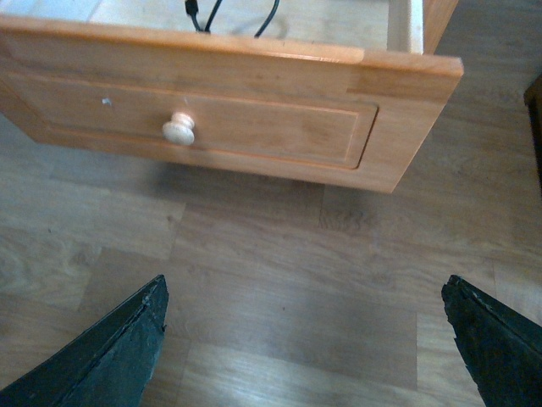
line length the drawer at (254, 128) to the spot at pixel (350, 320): 374 millimeters.
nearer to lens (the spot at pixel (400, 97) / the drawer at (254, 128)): The spot at pixel (400, 97).
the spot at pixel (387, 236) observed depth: 576 millimeters.
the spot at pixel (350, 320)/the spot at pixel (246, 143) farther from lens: The spot at pixel (350, 320).
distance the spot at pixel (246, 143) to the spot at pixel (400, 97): 129 millimeters.
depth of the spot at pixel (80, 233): 606 millimeters.
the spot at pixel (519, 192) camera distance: 599 millimeters.
